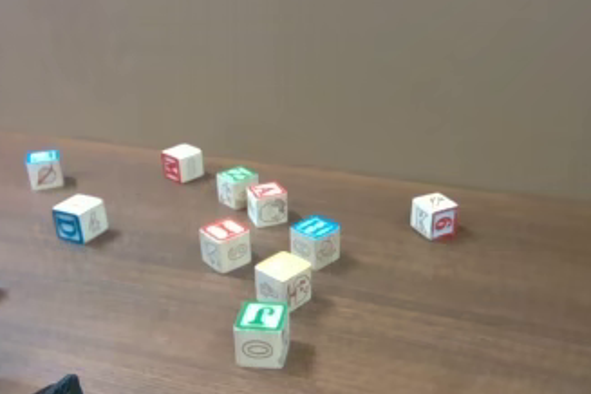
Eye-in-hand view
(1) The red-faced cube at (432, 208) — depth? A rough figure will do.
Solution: 52 cm
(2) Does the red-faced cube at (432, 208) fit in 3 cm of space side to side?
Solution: No
